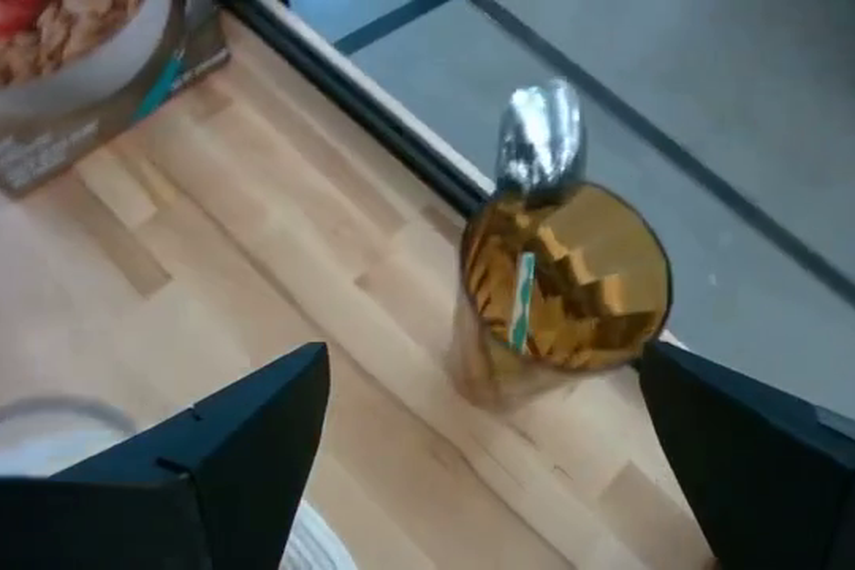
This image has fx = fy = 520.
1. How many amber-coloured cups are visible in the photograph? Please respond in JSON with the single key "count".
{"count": 1}
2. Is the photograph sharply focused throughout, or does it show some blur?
It shows some blur.
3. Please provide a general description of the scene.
The photograph looks down on a light wooden surface with an amber-coloured, translucent cup standing near its edge, and a shiny silver object at the cup's rim. Part of a printed package showing food is visible in the upper left corner, and a grey floor with dark lines lies beyond the surface. Two dark gripper fingers extend into the view from the lower corners.
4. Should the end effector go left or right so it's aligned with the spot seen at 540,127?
right
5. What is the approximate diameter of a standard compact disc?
A standard compact disc is approximately 12 centimetres in diameter.
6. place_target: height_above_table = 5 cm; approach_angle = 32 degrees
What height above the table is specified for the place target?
5 cm
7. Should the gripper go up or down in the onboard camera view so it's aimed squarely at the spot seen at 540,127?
up
